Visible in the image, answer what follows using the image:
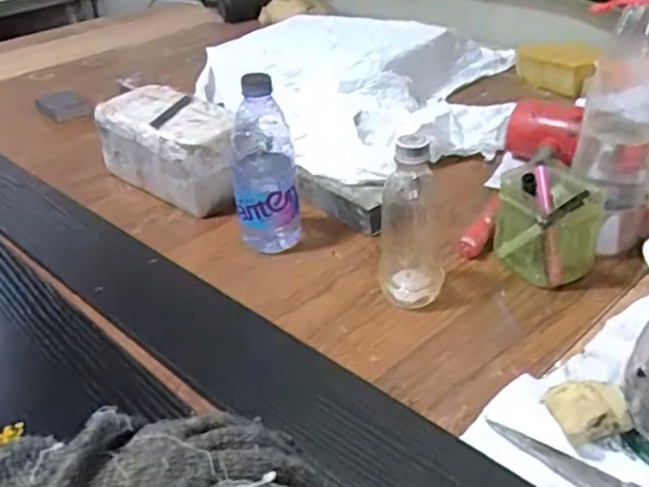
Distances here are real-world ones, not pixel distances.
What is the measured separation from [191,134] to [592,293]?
487mm

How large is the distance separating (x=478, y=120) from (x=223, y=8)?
1121 millimetres

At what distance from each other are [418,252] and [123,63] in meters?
0.961

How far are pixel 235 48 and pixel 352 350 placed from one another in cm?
79.4

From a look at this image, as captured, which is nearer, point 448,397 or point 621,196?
point 448,397

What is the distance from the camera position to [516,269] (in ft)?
2.295

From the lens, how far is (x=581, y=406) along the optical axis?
1.588 ft

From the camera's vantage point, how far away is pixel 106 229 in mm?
790

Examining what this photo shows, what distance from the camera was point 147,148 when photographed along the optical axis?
0.812m

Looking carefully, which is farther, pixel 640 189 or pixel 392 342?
pixel 640 189

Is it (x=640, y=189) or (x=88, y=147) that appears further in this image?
(x=88, y=147)

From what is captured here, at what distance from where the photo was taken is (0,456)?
0.257 m

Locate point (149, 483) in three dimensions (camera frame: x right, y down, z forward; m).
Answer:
(-0.069, 0.095, 0.251)

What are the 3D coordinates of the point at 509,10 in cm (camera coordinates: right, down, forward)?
(42.1, -53.3, 151.4)

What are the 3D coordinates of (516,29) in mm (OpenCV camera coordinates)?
(445, -500, 1546)

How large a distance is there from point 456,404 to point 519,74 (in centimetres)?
84.0

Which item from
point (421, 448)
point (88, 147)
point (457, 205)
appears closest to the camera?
point (421, 448)

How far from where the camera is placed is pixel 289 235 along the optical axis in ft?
2.470

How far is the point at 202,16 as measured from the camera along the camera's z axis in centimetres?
176.6

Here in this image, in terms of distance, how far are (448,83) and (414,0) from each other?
41.9cm

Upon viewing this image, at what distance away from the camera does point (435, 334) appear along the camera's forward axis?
618mm

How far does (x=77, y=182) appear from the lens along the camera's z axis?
3.139 feet

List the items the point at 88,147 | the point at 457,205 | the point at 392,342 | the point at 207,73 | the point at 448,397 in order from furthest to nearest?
the point at 207,73, the point at 88,147, the point at 457,205, the point at 392,342, the point at 448,397
